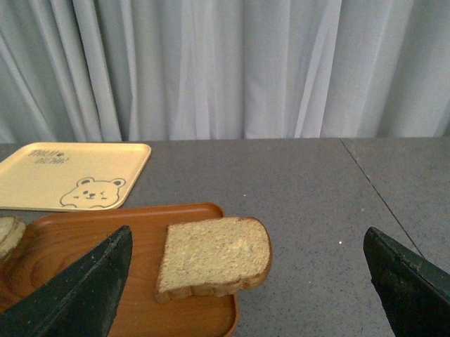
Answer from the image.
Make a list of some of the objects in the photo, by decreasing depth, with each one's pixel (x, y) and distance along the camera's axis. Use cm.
1. white curtain: [75, 70], 58.6 cm
2. brown tray: [51, 243], 41.5 cm
3. bread slice: [222, 256], 35.7 cm
4. bread slice: [12, 228], 35.2 cm

